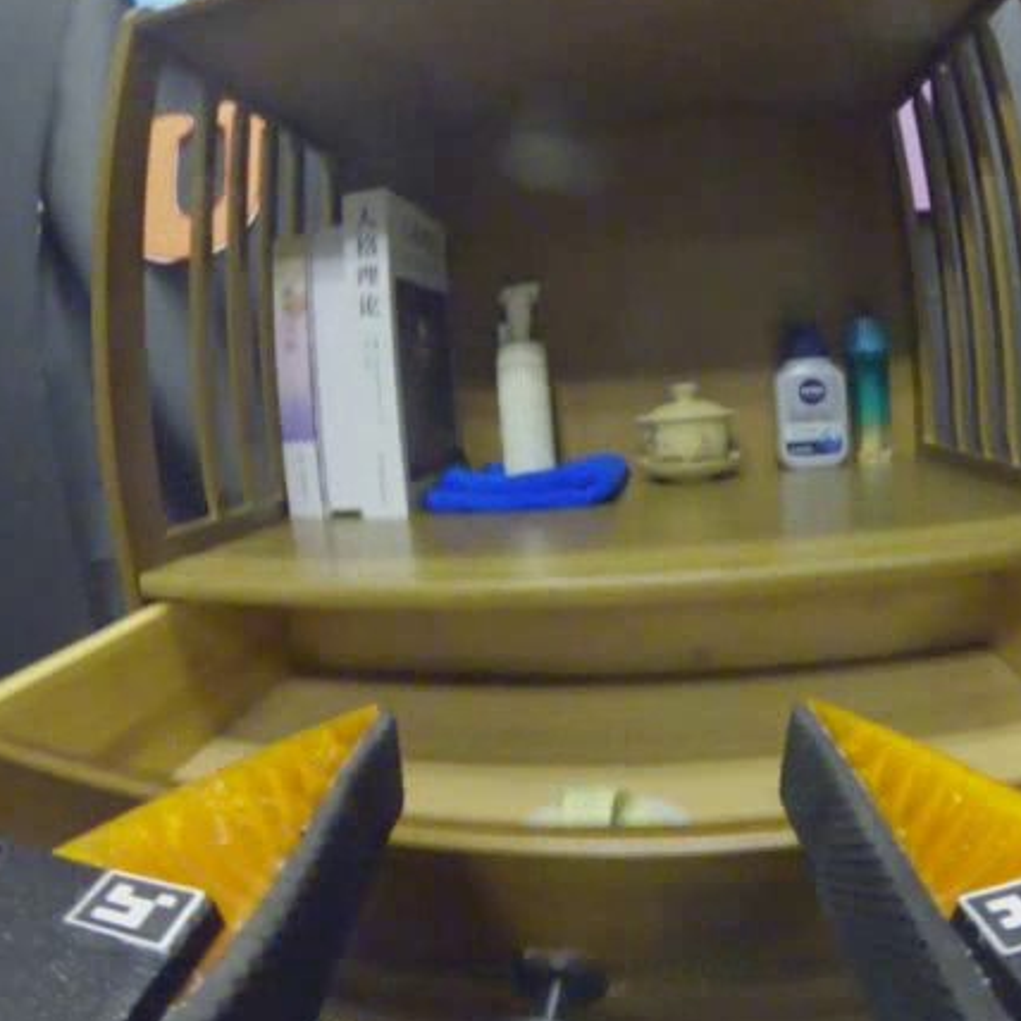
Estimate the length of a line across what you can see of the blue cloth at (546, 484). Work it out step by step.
True span: about 15.6 cm
Edge pixels: (420, 497), (629, 476)
Span in the image = sqrt((629 - 420)^2 + (497 - 476)^2) = 210 px
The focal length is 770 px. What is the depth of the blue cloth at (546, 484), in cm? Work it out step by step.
Distance = focal length * true span / span in the image = 770 * 15.6 / 210 = 57.2 cm
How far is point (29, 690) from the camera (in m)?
0.24
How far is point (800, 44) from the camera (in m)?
0.51
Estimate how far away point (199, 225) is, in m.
0.47
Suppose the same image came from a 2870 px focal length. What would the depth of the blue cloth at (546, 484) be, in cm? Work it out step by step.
Distance = focal length * true span / span in the image = 2870 * 15.6 / 210 = 213.2 cm
